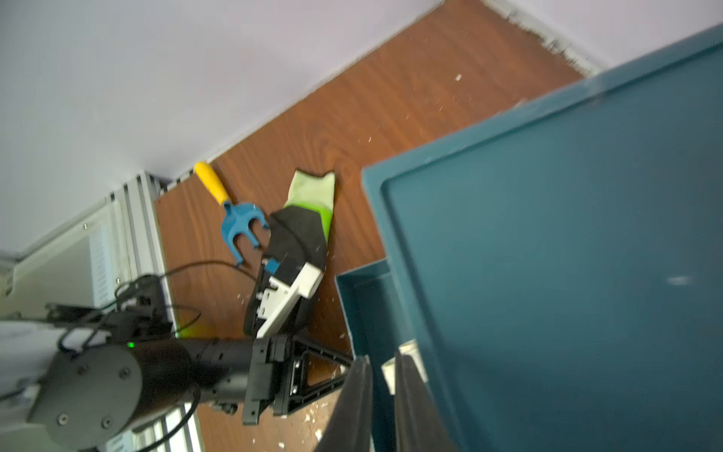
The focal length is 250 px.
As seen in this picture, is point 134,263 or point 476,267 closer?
point 476,267

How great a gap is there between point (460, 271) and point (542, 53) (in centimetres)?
48.2

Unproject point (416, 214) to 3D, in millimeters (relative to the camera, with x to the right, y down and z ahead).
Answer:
(24, -5, 123)

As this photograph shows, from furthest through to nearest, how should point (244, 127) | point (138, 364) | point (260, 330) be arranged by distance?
point (244, 127) → point (260, 330) → point (138, 364)

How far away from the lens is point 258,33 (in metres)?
0.418

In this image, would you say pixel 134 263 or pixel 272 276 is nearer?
pixel 272 276

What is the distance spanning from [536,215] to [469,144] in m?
0.044

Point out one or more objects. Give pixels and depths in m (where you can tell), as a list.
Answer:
- green glove [313, 191]: 0.405 m
- cream handle [388, 371]
- blue garden fork [235, 219]: 0.416 m

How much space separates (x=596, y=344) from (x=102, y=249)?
0.681 m

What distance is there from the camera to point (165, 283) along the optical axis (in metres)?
0.409

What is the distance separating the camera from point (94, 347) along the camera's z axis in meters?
0.179

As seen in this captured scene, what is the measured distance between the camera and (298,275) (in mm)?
276

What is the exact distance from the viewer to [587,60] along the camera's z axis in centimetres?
37.1

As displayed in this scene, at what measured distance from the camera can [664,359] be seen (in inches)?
4.02

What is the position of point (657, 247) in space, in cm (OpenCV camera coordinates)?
(12.6, 0.8, 10.9)

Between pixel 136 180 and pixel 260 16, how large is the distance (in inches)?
14.79

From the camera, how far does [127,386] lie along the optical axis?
172mm

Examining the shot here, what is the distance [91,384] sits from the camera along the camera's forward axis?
0.170m
